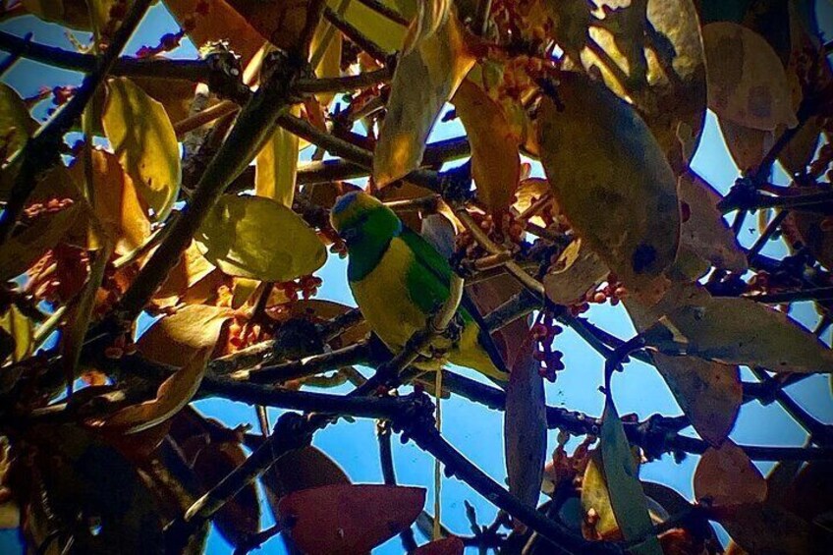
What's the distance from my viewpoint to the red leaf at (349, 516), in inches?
18.5
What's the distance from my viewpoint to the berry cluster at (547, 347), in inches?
19.3
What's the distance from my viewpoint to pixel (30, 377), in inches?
17.5
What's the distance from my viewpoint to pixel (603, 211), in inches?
15.1
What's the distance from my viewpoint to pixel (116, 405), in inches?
18.2
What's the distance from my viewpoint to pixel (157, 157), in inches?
19.0
